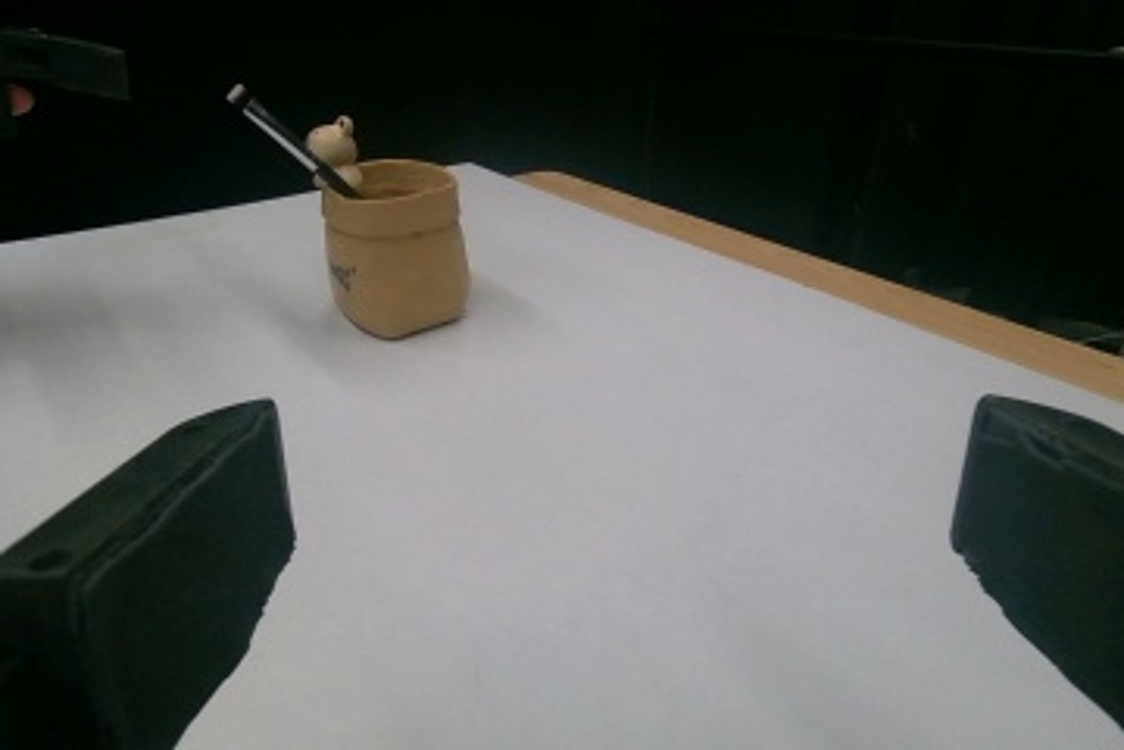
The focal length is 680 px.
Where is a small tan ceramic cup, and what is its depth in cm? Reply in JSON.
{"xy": [394, 248], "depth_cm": 34.0}
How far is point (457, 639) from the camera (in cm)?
20.3
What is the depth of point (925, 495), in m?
0.26
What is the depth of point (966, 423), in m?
0.30
